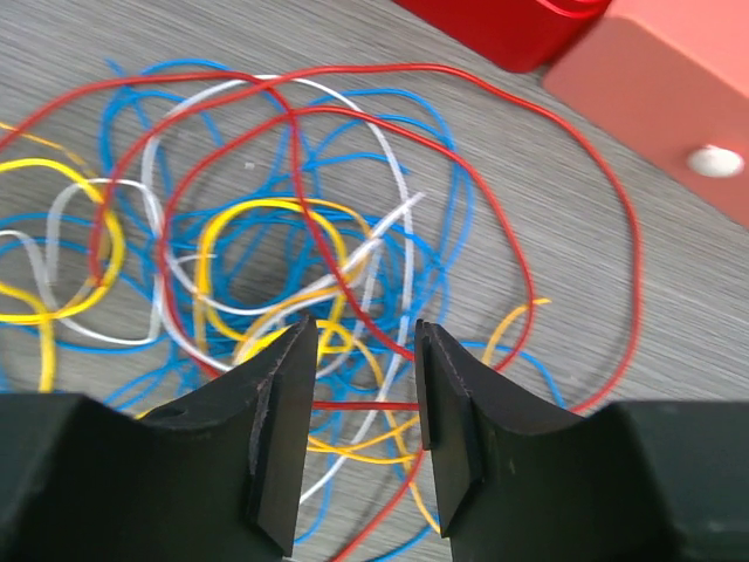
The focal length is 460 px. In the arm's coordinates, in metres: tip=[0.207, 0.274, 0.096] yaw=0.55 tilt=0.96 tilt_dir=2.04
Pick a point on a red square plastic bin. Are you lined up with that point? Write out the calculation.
Red square plastic bin: pixel (519, 34)
Spot straight below the gripper: (357, 332)
Gap right in the image ≈ 0.076 m
Gap up in the image ≈ 0.142 m
Image right, in the arm's axes = (cos(yaw), sin(yaw)) = (cos(0.55), sin(0.55)) = (0.853, 0.523)
Image up, in the arm's axes = (-sin(yaw), cos(yaw)) = (-0.523, 0.853)
Move = gap right · image right + gap up · image up = 0.076 · (0.853, 0.523) + 0.142 · (-0.523, 0.853) = (-0.009, 0.161) m
New position = tip + move = (0.207, 0.274) + (-0.009, 0.161) = (0.198, 0.435) m
Distance to move = √((-0.009)² + 0.161²) = 0.161 m
Lined up (within 0.02 m)? 0.161 ≥ 0.02, so no
